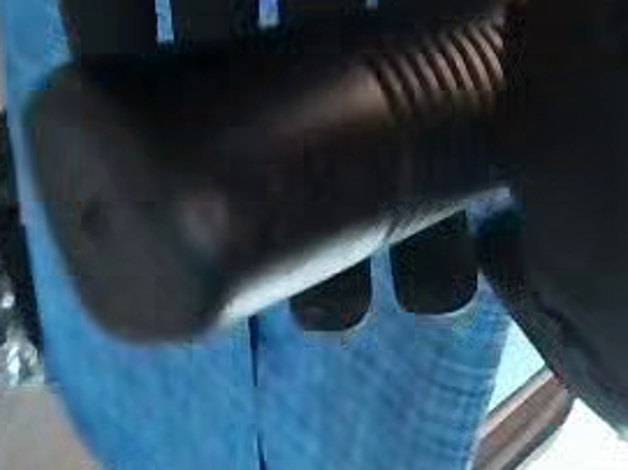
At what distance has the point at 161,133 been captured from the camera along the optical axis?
0.218 feet

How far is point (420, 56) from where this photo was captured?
0.270 feet

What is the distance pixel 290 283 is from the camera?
7.5cm

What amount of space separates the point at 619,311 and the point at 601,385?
0.60 inches

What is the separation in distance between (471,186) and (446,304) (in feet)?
0.150

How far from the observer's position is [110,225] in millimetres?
68

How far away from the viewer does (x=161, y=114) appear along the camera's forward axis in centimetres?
6.7

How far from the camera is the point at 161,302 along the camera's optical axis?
6.9 cm

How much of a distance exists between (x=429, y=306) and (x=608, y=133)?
7.0cm

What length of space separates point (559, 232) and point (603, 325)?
0.011m

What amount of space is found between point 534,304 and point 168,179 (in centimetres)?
5.2

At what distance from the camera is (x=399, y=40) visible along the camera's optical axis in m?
0.082

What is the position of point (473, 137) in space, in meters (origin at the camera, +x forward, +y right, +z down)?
(0.087, 0.020, -0.012)

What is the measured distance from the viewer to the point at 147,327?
0.235 feet

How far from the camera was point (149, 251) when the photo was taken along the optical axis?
0.066 meters

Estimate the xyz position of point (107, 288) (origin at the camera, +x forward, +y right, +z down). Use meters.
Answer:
(0.072, -0.021, 0.005)

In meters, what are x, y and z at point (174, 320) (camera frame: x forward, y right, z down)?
(0.069, -0.014, 0.008)

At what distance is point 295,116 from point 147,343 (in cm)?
2.8
